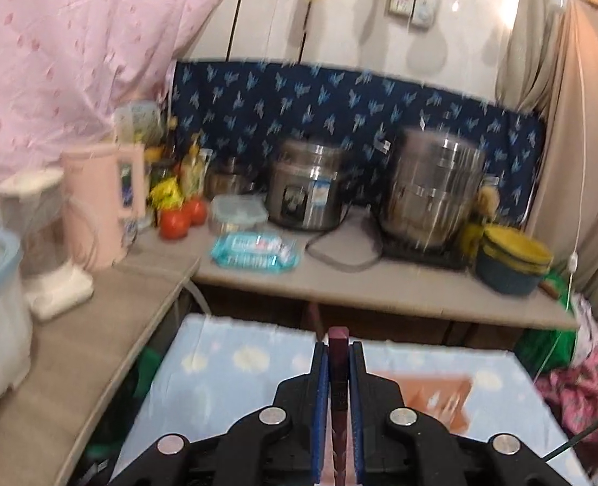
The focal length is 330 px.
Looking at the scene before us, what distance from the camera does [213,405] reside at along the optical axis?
1.370ft

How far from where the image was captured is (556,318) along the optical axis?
28.31 inches

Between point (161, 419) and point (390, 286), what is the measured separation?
585 mm

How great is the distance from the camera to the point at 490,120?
41.50 inches

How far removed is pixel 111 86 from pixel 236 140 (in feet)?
1.75

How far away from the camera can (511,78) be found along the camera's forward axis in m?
1.02

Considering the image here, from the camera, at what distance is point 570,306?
0.87 metres

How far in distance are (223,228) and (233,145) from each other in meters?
0.50

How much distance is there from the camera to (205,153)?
3.820 feet

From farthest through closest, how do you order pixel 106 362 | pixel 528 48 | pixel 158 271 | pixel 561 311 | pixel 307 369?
pixel 528 48 > pixel 561 311 > pixel 158 271 > pixel 307 369 > pixel 106 362

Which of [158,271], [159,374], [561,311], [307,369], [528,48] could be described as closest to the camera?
[159,374]

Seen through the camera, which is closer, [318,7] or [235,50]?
[318,7]

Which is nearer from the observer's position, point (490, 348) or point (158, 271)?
point (158, 271)

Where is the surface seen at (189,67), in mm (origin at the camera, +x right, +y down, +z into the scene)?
(-428, -662, 1094)

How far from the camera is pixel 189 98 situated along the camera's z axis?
3.768 feet

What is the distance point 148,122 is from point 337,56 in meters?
0.73

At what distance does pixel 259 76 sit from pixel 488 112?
2.814 feet

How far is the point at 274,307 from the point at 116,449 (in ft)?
1.83

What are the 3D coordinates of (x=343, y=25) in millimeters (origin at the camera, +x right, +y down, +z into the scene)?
(143, -844, 1081)

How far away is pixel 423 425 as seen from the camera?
6.5 centimetres

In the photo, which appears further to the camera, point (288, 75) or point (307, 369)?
point (288, 75)

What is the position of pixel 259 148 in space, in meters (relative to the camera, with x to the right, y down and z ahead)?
(-0.154, -0.357, 1.219)

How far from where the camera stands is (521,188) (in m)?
1.03
